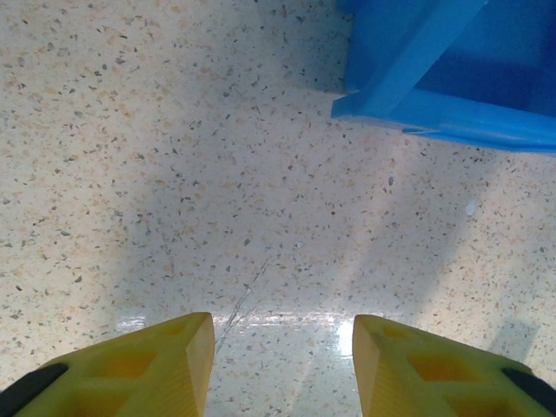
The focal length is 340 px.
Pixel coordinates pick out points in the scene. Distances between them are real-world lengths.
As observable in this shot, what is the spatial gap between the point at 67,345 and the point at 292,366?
0.432ft

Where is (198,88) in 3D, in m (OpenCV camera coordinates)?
(-0.041, -0.062, 0.174)

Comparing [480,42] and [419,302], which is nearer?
[480,42]

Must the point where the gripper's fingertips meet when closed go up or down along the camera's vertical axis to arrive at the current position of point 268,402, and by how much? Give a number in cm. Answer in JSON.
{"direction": "down", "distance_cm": 9.2}

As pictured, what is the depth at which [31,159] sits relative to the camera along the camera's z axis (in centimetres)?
16.3

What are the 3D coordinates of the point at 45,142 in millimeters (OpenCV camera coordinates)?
(-113, -32, 163)

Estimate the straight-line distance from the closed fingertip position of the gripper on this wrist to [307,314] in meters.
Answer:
0.12

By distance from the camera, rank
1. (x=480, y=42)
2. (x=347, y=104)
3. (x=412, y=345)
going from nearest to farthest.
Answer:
(x=412, y=345)
(x=347, y=104)
(x=480, y=42)

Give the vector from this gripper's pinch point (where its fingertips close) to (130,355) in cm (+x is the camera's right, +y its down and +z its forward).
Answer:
(-3.2, -0.3, -2.3)

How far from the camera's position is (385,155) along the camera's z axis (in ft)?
0.67

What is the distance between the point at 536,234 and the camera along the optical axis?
0.24m

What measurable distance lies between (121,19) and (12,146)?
80mm

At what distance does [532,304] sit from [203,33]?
291 millimetres

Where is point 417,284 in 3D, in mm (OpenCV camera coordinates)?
(93, 51, 225)

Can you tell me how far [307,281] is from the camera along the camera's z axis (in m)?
0.21

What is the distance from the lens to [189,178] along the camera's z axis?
0.18 m

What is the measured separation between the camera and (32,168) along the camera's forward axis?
164mm

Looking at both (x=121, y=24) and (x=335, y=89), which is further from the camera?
(x=335, y=89)

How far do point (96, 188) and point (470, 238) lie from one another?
0.762 ft

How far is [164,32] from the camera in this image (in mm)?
165

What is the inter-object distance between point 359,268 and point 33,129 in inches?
7.59

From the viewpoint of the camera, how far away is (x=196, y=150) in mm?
179

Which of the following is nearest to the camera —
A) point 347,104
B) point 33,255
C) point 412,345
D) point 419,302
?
point 412,345

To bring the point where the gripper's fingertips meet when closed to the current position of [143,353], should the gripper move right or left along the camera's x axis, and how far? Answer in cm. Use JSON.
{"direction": "left", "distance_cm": 2.9}

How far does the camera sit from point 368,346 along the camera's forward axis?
77mm

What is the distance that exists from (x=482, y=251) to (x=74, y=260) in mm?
255

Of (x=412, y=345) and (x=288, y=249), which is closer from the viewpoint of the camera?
(x=412, y=345)
